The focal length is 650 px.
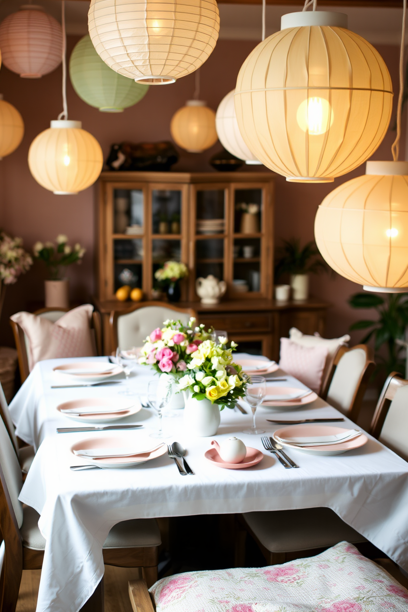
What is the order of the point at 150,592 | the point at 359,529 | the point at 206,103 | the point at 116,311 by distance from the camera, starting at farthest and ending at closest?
the point at 206,103, the point at 116,311, the point at 359,529, the point at 150,592

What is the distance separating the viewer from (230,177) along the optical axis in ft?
14.6

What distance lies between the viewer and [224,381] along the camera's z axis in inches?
82.3

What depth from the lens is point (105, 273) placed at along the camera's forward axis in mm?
4359

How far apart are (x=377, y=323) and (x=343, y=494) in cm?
297

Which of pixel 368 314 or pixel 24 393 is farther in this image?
pixel 368 314

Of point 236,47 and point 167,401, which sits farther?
point 236,47

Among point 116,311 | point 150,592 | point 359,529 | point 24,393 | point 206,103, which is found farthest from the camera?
point 206,103

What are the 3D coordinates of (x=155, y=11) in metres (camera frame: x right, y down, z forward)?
(-0.13, -0.76, 1.68)

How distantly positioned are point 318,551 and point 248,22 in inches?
143

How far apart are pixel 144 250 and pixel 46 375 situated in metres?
1.66

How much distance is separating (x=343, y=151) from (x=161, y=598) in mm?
1128

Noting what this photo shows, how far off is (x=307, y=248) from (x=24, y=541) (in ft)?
10.5

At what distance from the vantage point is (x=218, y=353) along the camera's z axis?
2132mm

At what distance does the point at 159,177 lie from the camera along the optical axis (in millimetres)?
4359

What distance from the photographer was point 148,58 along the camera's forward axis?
175cm

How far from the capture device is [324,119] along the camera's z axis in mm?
1378

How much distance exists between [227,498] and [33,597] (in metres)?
1.07

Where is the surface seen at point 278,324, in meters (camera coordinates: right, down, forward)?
(0.51, 0.13, 4.49)

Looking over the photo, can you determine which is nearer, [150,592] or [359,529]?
[150,592]

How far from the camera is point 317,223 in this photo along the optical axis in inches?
67.0

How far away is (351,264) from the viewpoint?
63.5 inches

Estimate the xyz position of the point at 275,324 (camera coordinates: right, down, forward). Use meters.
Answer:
(0.49, 0.13, 4.47)
